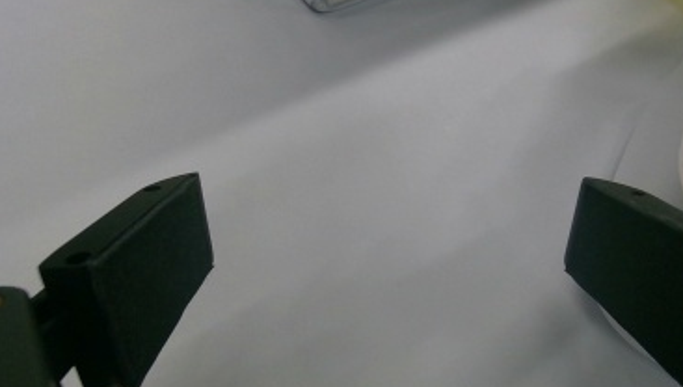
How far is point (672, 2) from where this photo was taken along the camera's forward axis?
0.20 metres

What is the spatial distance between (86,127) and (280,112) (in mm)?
79

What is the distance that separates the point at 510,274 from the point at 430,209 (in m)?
0.03

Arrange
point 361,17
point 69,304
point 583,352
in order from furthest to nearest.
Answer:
point 361,17, point 583,352, point 69,304

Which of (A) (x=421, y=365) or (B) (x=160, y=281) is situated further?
(A) (x=421, y=365)

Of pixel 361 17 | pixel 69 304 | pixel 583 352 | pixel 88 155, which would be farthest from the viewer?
pixel 361 17

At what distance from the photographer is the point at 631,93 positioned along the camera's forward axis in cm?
16.9

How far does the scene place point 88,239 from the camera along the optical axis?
0.07 metres

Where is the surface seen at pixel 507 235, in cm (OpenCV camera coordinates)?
(5.7, 1.4, 13.7)

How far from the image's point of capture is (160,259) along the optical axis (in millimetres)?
77

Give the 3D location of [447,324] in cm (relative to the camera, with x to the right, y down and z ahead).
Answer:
(3.3, 4.0, 12.2)

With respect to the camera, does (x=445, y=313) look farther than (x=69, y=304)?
Yes

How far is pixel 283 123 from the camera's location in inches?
6.57

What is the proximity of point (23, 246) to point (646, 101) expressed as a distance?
249 mm

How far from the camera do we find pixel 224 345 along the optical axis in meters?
0.12

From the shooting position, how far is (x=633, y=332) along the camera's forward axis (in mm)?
76

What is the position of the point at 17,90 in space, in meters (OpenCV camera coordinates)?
(-0.140, -0.045, 0.183)

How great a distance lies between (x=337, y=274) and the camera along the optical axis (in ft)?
0.43

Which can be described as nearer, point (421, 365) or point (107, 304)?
point (107, 304)

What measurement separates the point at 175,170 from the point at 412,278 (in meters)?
0.10

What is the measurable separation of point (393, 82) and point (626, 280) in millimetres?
123

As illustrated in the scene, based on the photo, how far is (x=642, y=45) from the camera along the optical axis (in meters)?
0.18

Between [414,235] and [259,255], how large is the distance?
0.05m
